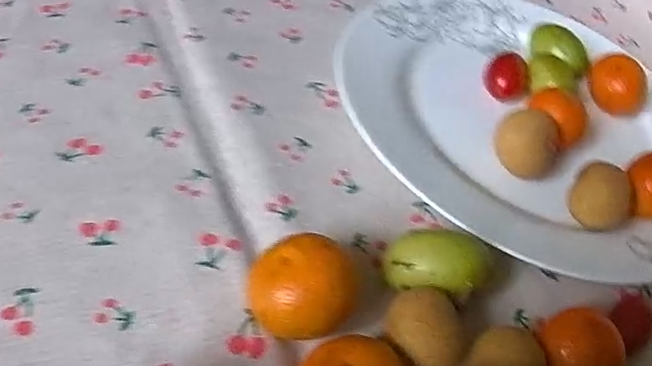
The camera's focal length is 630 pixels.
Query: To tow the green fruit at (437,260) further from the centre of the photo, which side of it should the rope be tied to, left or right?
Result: Right.
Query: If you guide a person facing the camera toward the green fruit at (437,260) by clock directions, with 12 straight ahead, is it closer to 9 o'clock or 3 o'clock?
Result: 9 o'clock.
